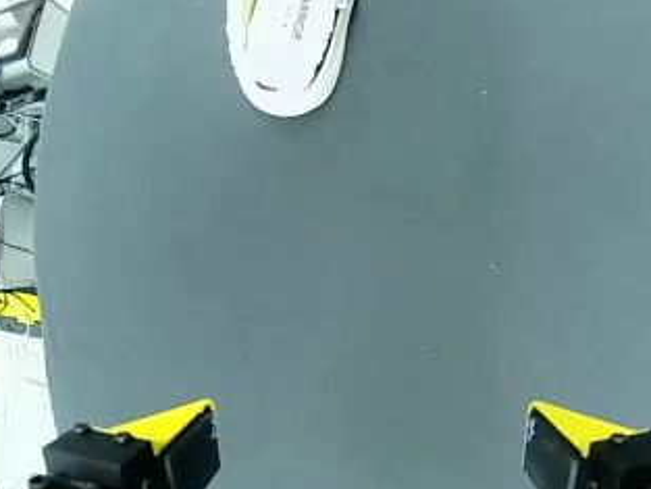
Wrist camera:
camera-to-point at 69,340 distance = 357 mm.
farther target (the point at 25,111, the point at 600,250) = The point at 25,111.
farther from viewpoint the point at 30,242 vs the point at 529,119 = The point at 30,242.
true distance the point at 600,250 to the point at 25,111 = 1387 mm.
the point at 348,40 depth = 330 mm.
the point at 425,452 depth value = 321 mm.
